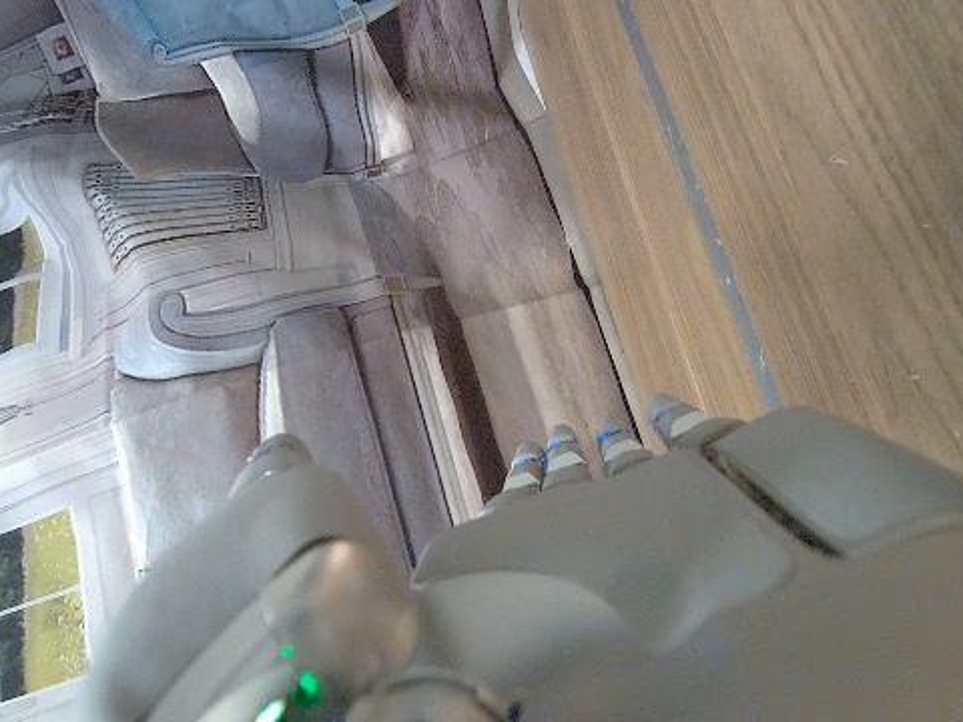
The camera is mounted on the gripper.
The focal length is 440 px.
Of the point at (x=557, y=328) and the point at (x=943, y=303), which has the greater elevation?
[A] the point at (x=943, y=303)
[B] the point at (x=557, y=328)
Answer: B
